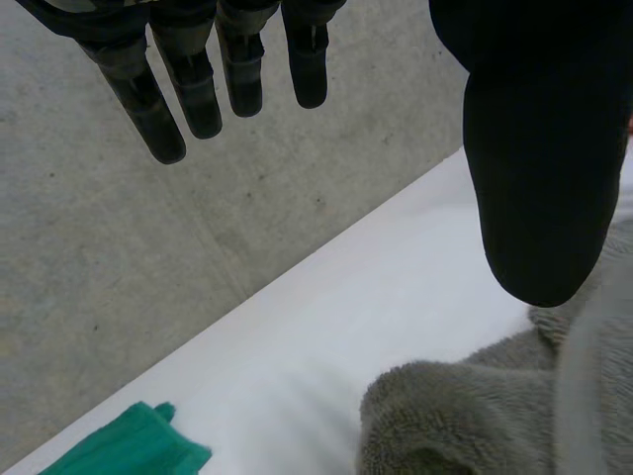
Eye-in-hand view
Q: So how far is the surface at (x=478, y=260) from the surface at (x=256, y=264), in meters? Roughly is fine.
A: 0.39 m
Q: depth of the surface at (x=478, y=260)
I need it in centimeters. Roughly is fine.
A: 41 cm
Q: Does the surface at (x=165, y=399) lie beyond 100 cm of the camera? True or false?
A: false
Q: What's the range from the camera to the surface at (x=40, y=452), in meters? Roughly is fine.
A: 0.53 m
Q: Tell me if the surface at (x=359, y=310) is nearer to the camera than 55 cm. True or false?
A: true
